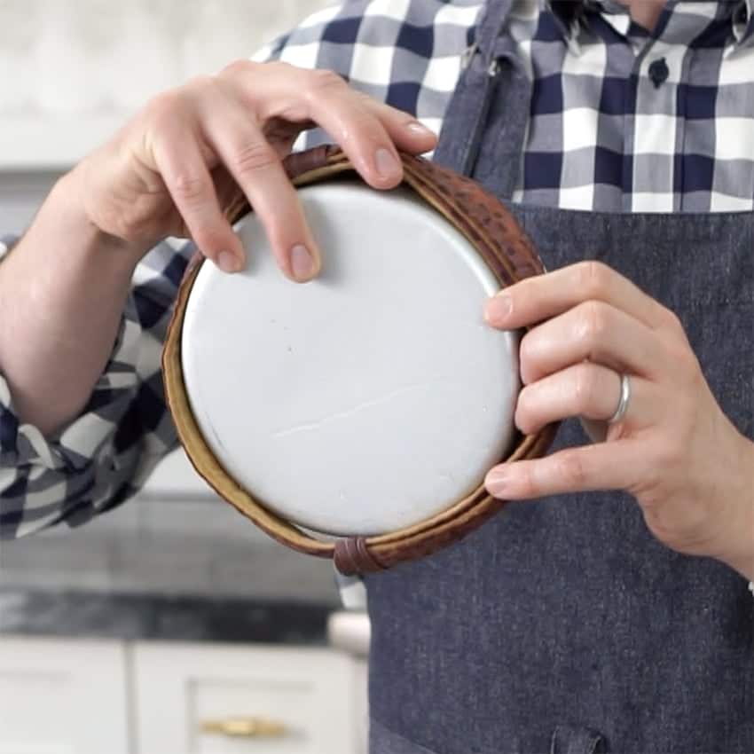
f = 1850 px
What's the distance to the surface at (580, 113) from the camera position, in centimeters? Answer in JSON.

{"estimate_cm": 104.9}

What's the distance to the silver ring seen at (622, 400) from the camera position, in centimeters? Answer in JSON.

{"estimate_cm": 76.6}

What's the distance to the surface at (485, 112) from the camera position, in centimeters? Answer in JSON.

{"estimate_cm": 105.6}

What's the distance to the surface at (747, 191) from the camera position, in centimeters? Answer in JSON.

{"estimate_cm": 102.8}

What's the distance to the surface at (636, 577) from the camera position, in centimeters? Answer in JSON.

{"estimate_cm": 100.6}

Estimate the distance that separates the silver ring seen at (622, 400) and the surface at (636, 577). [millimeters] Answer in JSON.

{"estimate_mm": 262}

